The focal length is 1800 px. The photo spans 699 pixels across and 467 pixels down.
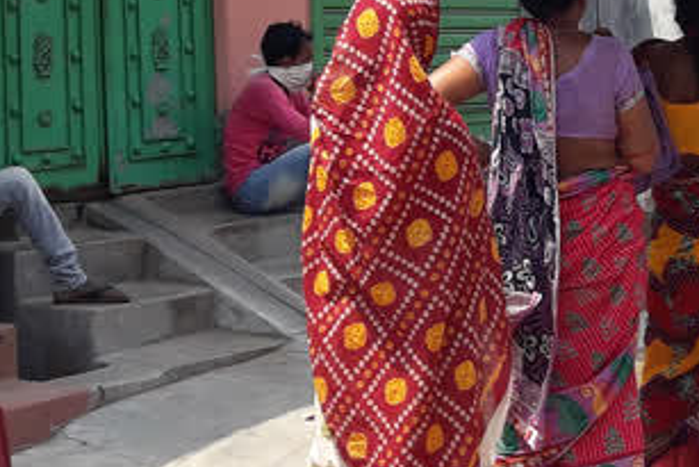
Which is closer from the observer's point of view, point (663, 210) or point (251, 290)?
point (663, 210)

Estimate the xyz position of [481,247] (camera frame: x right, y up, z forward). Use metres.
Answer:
(0.32, -0.03, 4.39)

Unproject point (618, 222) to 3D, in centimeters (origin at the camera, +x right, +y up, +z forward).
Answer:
(72, 3, 479)

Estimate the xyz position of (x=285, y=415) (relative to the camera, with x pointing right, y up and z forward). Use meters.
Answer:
(-0.24, -0.70, 7.09)

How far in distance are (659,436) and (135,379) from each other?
2.65 metres

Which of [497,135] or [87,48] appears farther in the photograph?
[87,48]

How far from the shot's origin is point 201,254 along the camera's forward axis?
854cm

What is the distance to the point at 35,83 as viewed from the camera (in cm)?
848

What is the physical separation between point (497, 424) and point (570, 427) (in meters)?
0.36

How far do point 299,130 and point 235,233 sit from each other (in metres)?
0.59

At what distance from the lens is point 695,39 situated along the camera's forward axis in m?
5.16

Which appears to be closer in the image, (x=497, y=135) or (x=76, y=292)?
(x=497, y=135)

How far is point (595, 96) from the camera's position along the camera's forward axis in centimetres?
472

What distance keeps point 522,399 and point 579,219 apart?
50 centimetres

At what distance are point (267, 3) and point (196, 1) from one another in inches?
17.0

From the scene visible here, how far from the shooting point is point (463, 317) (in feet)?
14.2

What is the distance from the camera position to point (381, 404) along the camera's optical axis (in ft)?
14.1

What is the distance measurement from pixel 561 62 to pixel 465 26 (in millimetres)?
6371

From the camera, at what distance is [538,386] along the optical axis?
4780mm

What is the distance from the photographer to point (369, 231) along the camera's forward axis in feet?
13.9

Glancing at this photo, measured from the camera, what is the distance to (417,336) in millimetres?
4282
